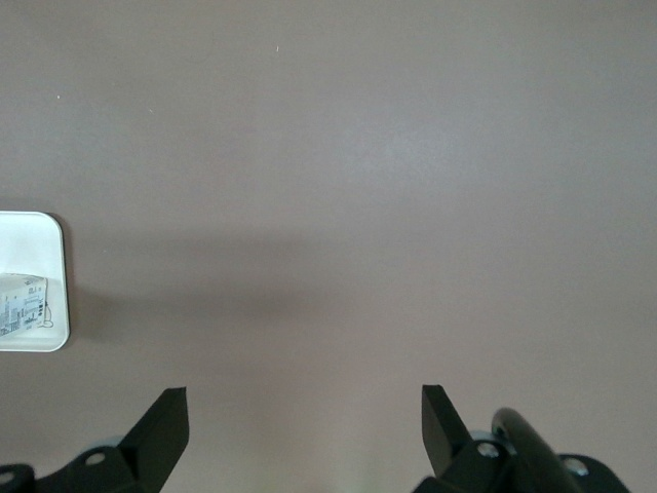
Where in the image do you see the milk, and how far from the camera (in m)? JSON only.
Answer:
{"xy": [23, 303], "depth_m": 0.588}

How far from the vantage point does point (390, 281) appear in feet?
2.004

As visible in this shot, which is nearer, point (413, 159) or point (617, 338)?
point (413, 159)

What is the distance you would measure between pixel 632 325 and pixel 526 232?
23.2 cm

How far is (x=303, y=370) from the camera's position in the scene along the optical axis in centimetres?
63.4

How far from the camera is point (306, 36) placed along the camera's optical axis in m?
0.556

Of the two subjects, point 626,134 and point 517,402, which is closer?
point 626,134

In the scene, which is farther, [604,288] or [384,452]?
[384,452]

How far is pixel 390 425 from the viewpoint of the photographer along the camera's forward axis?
649 millimetres

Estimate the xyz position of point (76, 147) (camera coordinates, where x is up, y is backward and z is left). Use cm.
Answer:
(14.9, -58.1, 37.6)

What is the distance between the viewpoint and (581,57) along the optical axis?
1.827ft

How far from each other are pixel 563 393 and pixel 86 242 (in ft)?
2.589

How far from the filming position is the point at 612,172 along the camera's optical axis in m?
0.582

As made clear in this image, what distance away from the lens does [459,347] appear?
0.626 meters

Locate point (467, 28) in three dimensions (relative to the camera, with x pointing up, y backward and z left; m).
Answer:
(0.308, -0.552, -0.191)

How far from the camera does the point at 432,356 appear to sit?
62.9cm

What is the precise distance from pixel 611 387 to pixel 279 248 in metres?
0.577

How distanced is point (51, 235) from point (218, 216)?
25.4 centimetres
